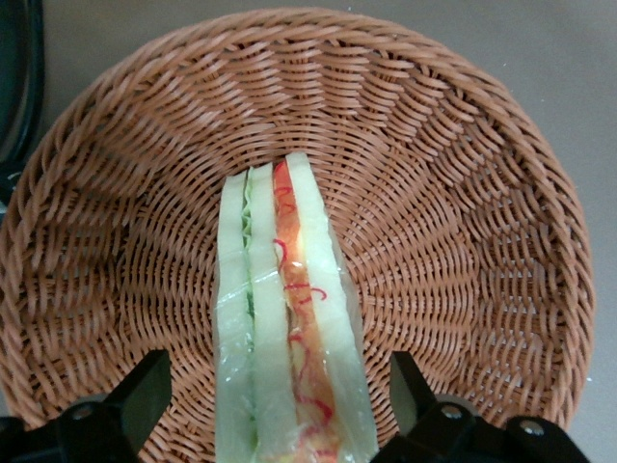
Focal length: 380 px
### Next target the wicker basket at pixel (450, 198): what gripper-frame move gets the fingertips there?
0.096 m right, then 0.064 m up, then 0.070 m forward

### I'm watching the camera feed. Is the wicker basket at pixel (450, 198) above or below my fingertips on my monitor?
above

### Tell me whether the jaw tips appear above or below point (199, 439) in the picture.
above

